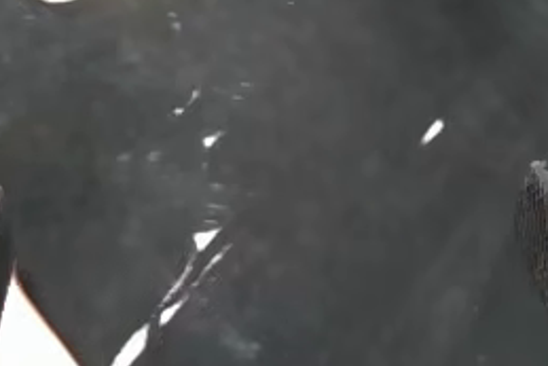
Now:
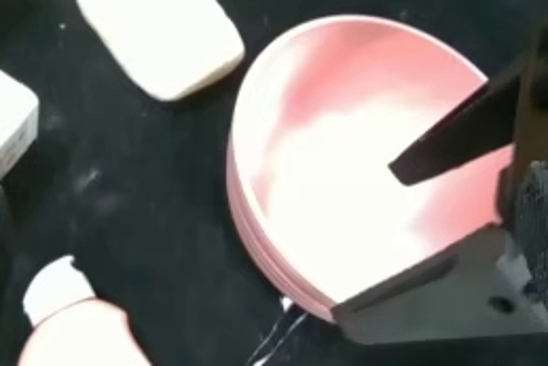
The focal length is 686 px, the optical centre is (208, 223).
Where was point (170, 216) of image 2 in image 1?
[63, 141]
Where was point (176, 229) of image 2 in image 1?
[71, 156]
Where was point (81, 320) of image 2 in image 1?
out of view
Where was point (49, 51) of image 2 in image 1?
out of view
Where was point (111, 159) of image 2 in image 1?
out of view
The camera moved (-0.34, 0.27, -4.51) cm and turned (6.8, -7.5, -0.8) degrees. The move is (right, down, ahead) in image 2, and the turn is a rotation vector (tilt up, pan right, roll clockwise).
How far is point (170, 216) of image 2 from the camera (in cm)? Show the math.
Match in image 1: (63, 141)
Lens distortion: small
Corrected for the turn = (63, 141) rotated by (-6.8, 7.5, 0.8) degrees = (156, 222)
Disparity in x = 156 - 170 = -14 px
Pixels from centre = 156 - 208 = -52 px
Depth = (focal length * move right - pixels from centre * move ahead) / disparity = (686 * (-0.34) - (-52) * (-4.51)) / (-14) = (-233.24 - 234.52) / (-14) = -467.76 / (-14) = 33.4 cm
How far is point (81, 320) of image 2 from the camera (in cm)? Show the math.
Match in image 1: out of view, so can't triangulate
Depth ≈ 27.1 cm
